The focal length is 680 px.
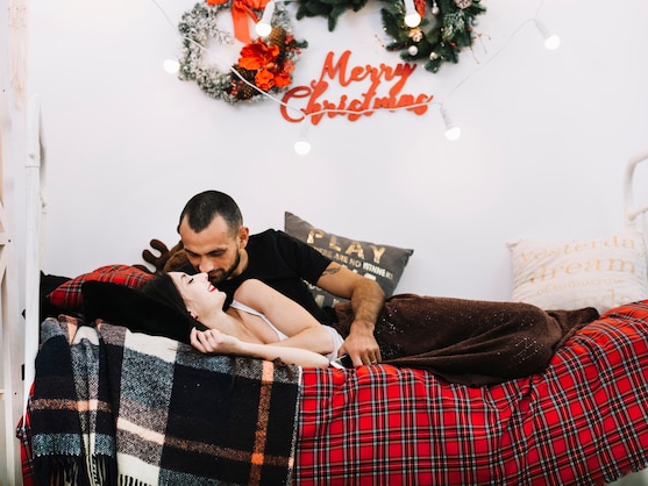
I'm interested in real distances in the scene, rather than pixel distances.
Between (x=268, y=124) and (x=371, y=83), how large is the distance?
0.44 m

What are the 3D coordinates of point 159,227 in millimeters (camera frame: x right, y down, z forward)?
(-630, -60, 2625)

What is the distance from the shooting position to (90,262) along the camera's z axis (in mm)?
2583

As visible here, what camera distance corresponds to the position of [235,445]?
53.3 inches

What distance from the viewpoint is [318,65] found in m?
2.72

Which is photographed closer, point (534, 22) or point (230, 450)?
point (230, 450)

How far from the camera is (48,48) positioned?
2.63 meters

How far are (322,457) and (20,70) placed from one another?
1887 millimetres

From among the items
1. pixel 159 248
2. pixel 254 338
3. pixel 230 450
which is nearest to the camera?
pixel 230 450

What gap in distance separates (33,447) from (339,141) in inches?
68.2

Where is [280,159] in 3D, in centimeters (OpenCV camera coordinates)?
(-17, -33, 269)

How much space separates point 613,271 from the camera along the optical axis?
86.4 inches

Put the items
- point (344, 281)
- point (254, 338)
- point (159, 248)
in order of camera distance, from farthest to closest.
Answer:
point (159, 248) → point (344, 281) → point (254, 338)

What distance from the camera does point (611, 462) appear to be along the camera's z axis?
1.41 meters

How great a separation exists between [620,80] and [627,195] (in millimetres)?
512

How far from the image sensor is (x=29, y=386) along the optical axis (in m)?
1.38

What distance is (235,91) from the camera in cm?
265

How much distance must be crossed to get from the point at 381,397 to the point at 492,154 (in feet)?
4.95

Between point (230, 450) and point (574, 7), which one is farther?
point (574, 7)

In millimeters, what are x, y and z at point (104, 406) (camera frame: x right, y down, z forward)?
(-435, 323, 1353)

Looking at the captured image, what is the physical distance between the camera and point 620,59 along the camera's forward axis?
266 cm

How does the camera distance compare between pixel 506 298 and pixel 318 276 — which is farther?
pixel 506 298

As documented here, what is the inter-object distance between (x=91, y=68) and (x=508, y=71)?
1638 millimetres
